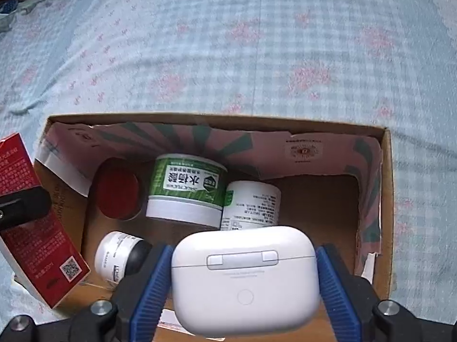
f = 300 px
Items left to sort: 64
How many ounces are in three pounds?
48 ounces
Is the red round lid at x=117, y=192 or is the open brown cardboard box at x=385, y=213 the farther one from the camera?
The red round lid.
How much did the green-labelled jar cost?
I can't tell its price from the photo.
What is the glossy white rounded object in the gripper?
An earbud charging case
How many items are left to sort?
64 items
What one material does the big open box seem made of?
Cardboard
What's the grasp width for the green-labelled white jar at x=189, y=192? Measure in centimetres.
6.2 cm.
